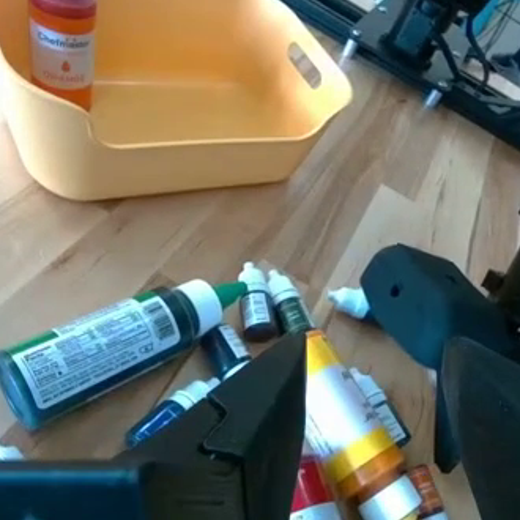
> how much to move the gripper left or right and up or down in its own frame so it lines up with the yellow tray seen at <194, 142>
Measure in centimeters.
Left by 9.4 centimeters and up by 2.5 centimeters
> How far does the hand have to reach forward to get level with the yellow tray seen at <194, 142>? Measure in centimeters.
20.7 centimeters
